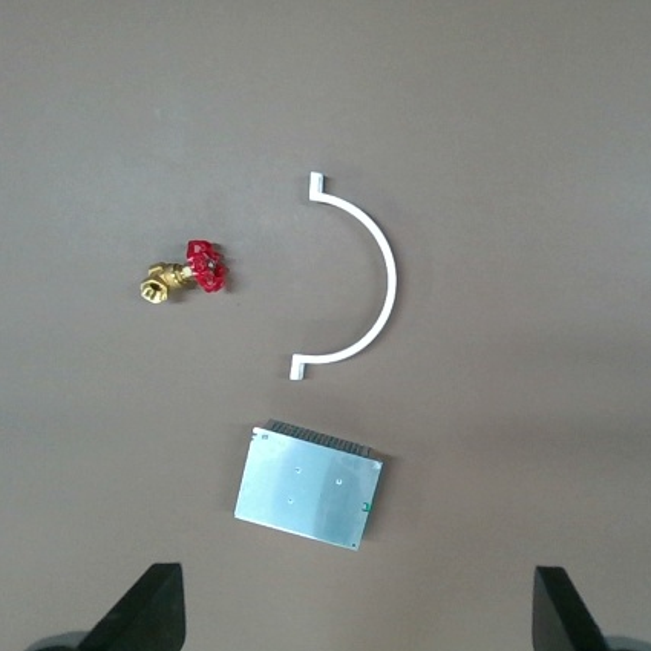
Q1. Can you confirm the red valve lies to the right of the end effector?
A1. No

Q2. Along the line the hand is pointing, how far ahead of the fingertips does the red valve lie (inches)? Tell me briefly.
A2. 15.6 in along the approach axis.

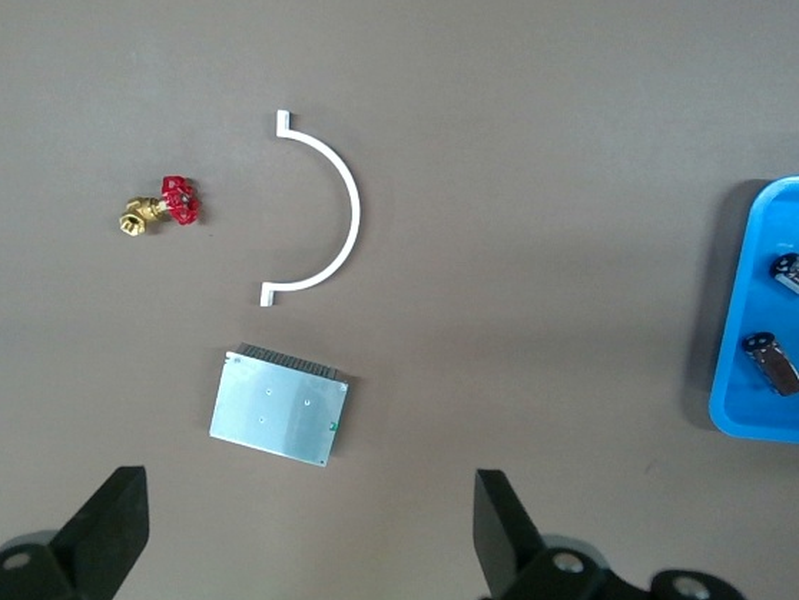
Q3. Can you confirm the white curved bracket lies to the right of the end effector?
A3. No

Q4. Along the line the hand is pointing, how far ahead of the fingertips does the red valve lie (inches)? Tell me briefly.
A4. 15.4 in along the approach axis.

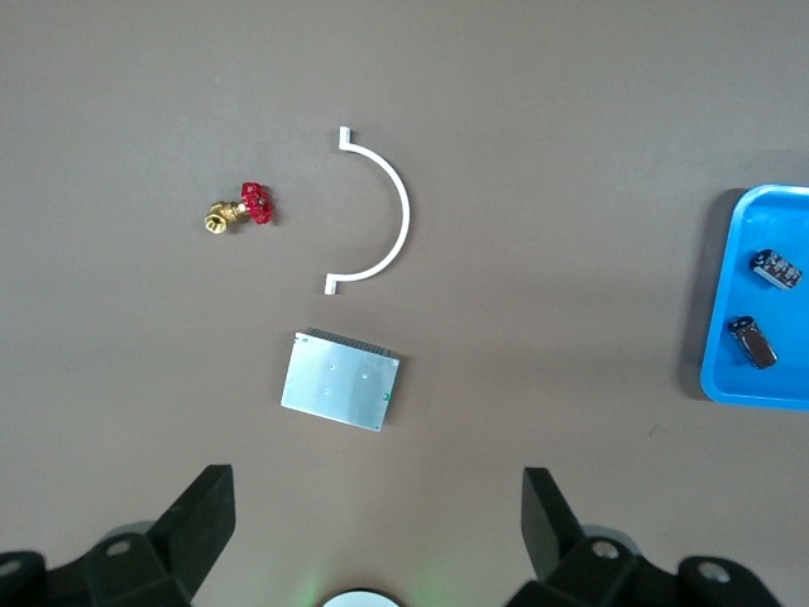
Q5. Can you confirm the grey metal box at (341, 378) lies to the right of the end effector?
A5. No

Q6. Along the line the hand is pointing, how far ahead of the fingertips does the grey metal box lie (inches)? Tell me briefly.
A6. 17.0 in along the approach axis.

